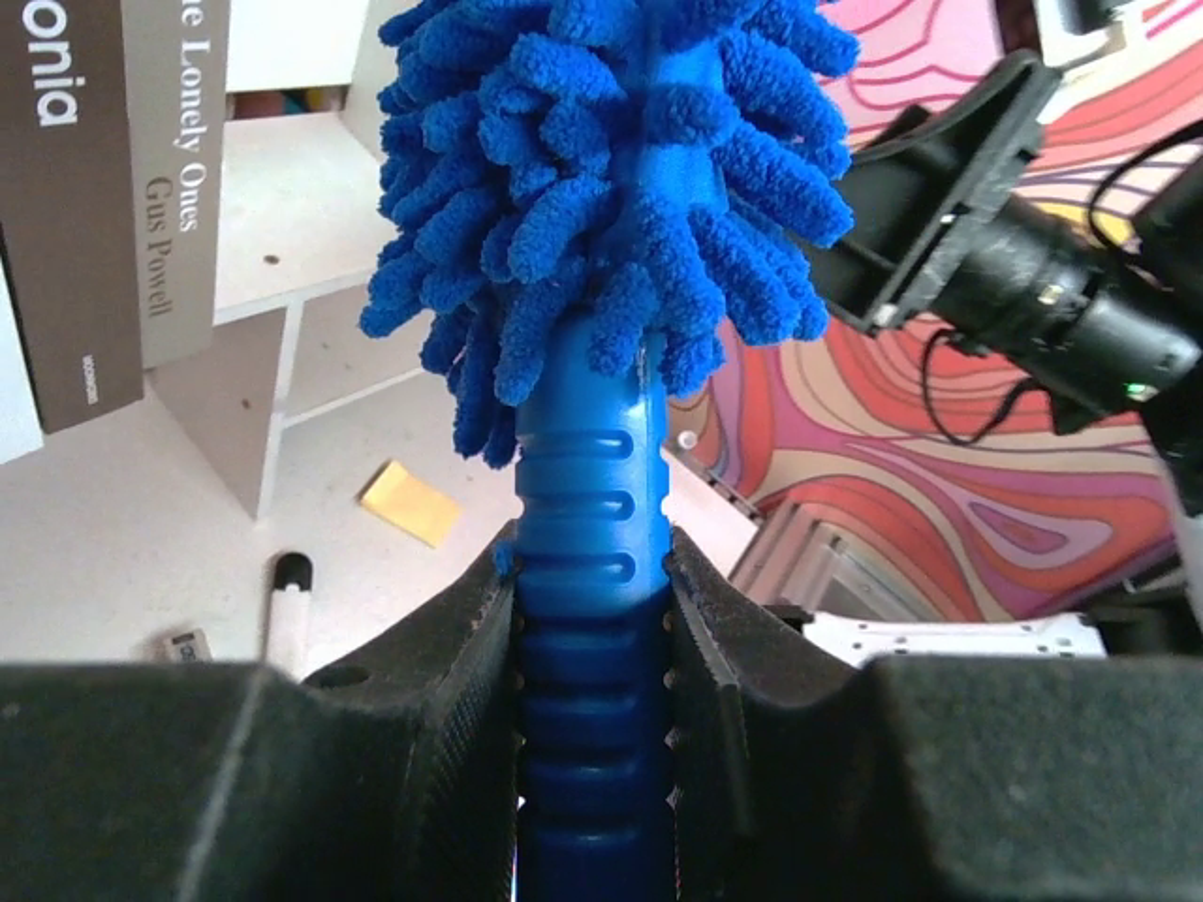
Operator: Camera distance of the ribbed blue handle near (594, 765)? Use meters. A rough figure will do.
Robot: approx. 0.10 m
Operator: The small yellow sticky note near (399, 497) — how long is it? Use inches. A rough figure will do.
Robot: approx. 3 in
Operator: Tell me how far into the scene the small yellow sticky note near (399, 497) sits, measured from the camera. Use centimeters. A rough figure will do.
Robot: approx. 64 cm
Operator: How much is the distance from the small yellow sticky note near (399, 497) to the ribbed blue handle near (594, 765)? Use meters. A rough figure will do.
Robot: approx. 0.57 m
